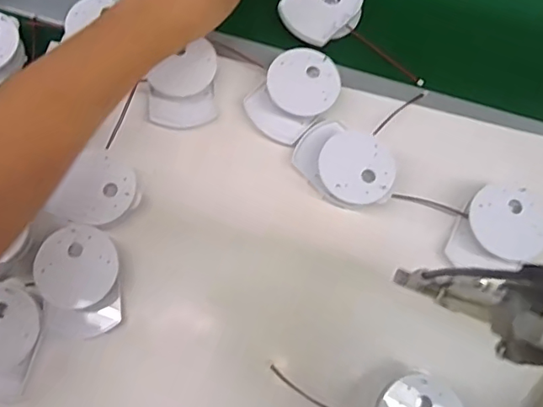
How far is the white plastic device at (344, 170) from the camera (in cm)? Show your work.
Opposite edges: (308, 130), (386, 200)
Physical size ≈ 9.0 cm
Apparent size = sqrt((386 - 308)^2 + (200 - 130)^2) = 105 px
Focal length ≈ 540 px
Distance from the camera = focal length * physical size / apparent size = 540 * 9.0 / 105 = 46.3 cm
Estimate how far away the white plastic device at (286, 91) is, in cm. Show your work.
Opposite edges: (327, 56), (258, 130)
Physical size ≈ 9.0 cm
Apparent size = sqrt((327 - 258)^2 + (130 - 56)^2) = 101 px
Distance from the camera = focal length * physical size / apparent size = 540 * 9.0 / 101 = 48.1 cm
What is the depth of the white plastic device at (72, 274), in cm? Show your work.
Opposite edges: (78, 224), (78, 338)
Physical size ≈ 9.1 cm
Apparent size = 338 - 224 = 114 px
Distance from the camera = focal length * physical size / apparent size = 540 * 9.1 / 114 = 43.1 cm
